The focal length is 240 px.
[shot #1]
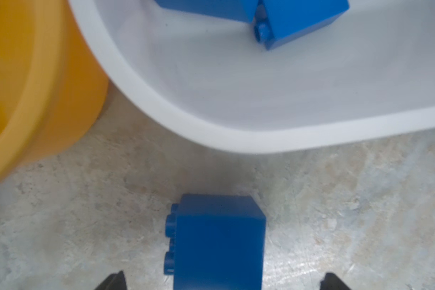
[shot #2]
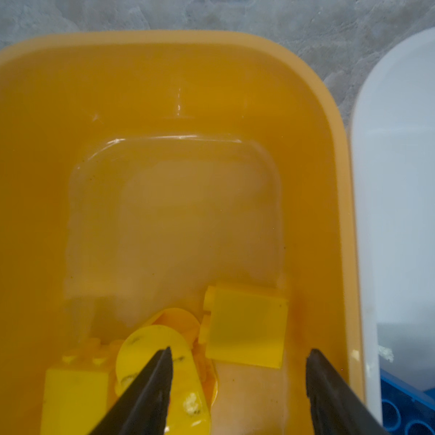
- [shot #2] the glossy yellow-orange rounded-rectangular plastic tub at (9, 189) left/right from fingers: Left 11 centimeters.
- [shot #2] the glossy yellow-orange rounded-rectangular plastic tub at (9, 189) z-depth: 12 centimeters.
